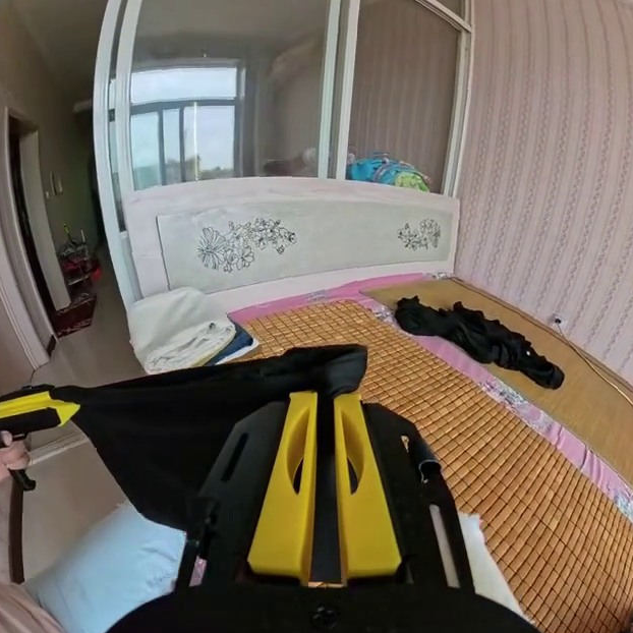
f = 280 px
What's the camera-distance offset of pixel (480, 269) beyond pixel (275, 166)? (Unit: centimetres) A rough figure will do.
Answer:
47
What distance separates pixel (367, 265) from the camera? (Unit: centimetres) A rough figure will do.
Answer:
142
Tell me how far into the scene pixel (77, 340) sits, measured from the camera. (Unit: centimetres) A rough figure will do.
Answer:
198
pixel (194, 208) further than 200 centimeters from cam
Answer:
No
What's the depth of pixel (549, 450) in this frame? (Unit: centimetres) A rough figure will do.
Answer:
57
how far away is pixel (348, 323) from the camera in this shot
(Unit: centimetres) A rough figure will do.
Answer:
109
